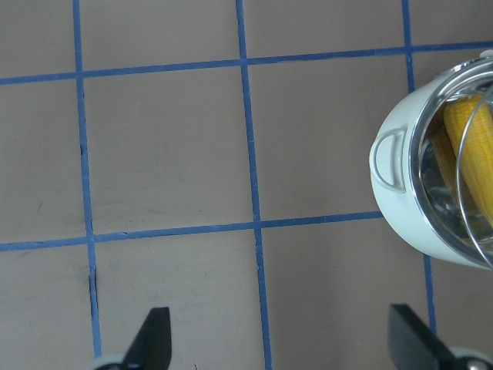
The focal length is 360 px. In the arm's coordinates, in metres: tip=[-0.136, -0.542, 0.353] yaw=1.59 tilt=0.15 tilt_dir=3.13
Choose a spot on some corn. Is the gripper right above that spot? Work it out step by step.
Corn: at (476, 169)
Going straight down, the gripper lands at: (256, 237)
Offset right in the picture ~ 0.265 m
Offset up in the picture ~ 0.087 m
Picture right, in the arm's axes = (cos(yaw), sin(yaw)) = (cos(1.59), sin(1.59)) = (-0.019, 1.000)
Picture up, in the arm's axes = (-sin(yaw), cos(yaw)) = (-1.000, -0.019)
Move = offset right * picture right + offset up * picture up = 0.265 * (-0.019, 1.000) + 0.087 * (-1.000, -0.019) = (-0.092, 0.263) m
New position = tip + move = (-0.136, -0.542) + (-0.092, 0.263) = (-0.228, -0.279) m
Length of the move = sqrt((-0.092)**2 + 0.263**2) = 0.279 m
Lined up (within 0.02 m)? 0.279 >= 0.02, so no
